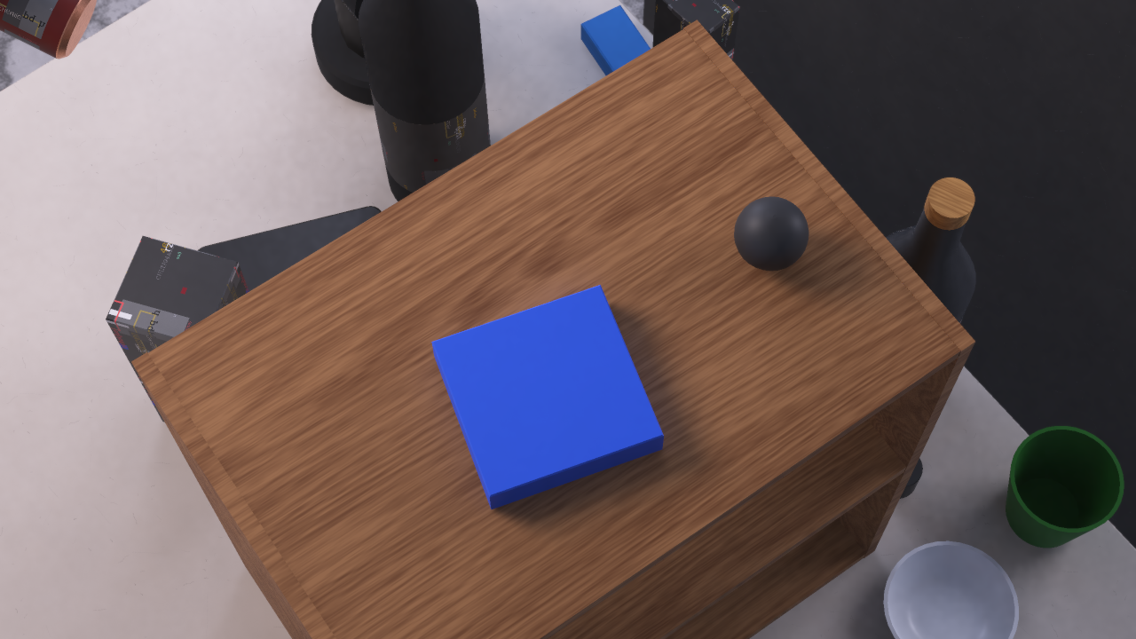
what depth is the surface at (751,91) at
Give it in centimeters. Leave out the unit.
113.1

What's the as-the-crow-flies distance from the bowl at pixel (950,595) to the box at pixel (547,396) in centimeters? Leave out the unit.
51.1

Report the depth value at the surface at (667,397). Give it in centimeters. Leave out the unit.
104.9

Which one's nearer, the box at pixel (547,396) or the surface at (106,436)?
box at pixel (547,396)

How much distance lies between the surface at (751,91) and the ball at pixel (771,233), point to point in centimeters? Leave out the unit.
12.4

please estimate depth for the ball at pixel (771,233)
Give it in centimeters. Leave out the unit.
104.6

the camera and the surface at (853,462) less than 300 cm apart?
Yep.

